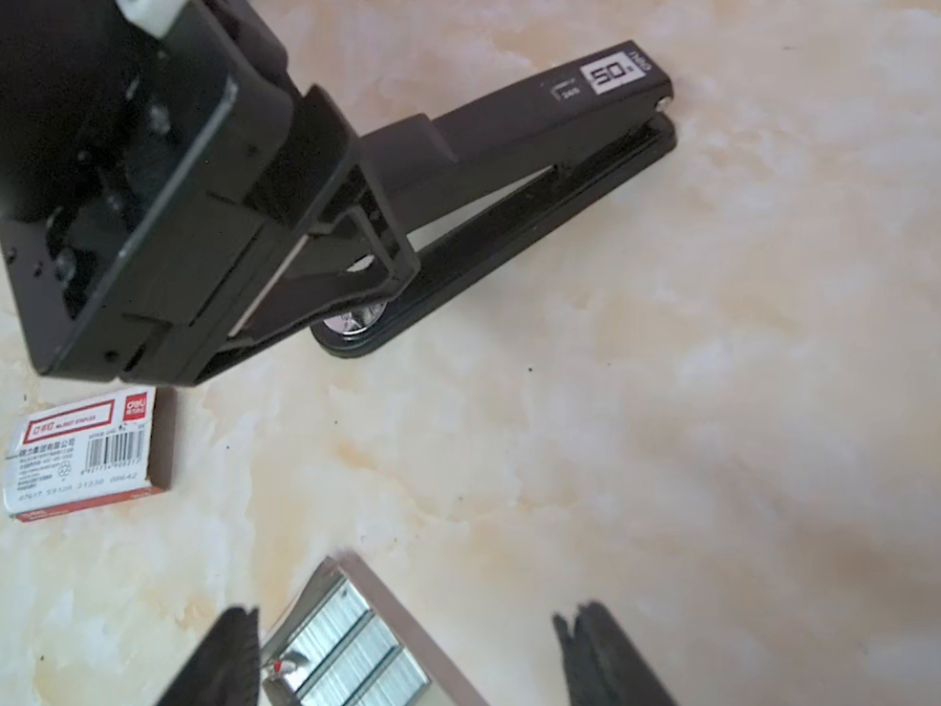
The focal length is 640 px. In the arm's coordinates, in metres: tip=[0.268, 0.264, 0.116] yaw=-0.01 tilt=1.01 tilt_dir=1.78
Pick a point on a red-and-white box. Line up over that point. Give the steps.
Red-and-white box: at (77, 461)
Where the gripper would land: (529, 648)
Error right in the image ≈ -0.169 m
Error up in the image ≈ 0.061 m
Image right, in the arm's axes = (cos(yaw), sin(yaw)) = (cos(-0.01), sin(-0.01)) = (1.000, -0.010)
Image up, in the arm's axes = (-sin(yaw), cos(yaw)) = (0.010, 1.000)
Move = error right × image right + error up × image up = -0.169 × (1.000, -0.010) + 0.061 × (0.010, 1.000) = (-0.168, 0.063) m
Target = tip + move = (0.268, 0.264) + (-0.168, 0.063) = (0.100, 0.327) m
Length of the move = √((-0.168)² + 0.063²) = 0.179 m
Lined up already (within 0.02 m)? 0.179 ≥ 0.02, so no
